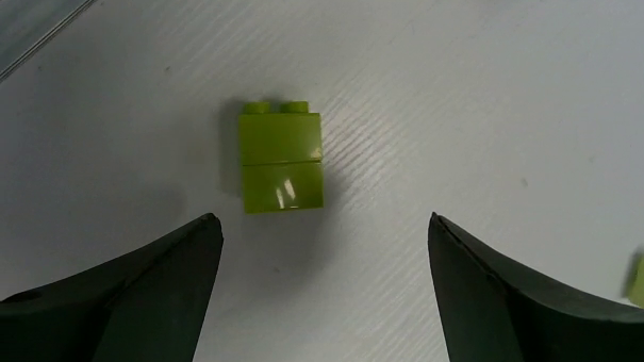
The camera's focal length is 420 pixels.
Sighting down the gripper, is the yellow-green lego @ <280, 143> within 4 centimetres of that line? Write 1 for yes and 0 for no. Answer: 1
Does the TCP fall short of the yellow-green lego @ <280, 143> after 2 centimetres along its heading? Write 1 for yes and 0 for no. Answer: 1
